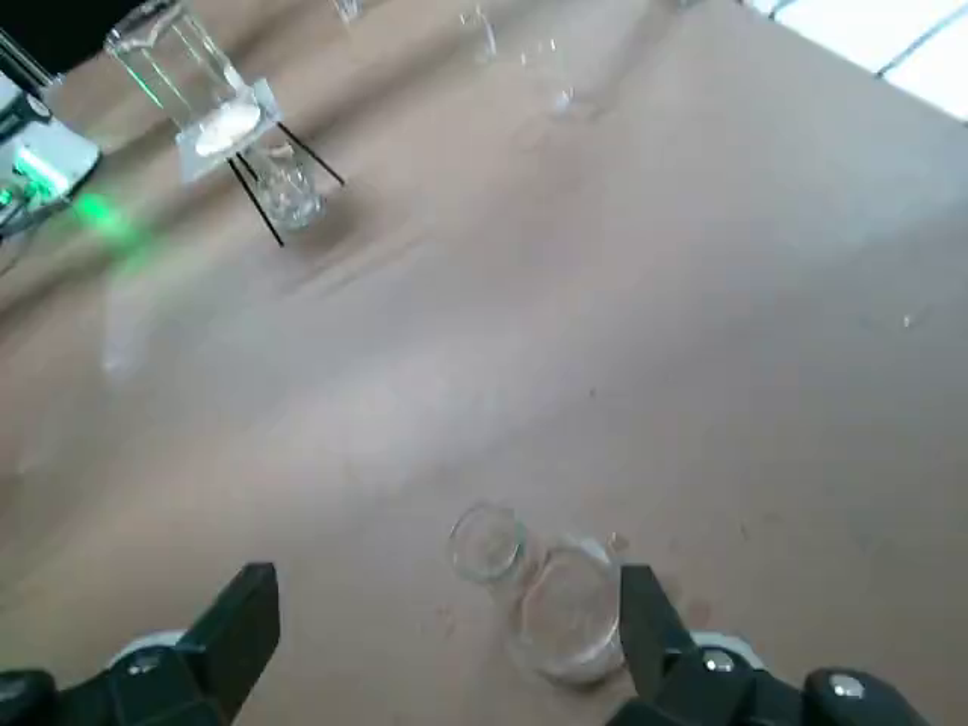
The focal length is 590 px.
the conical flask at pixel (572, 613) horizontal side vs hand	right
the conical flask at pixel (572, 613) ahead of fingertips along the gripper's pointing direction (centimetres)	20.1
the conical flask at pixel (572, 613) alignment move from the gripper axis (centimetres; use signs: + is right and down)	6.3, 12.7
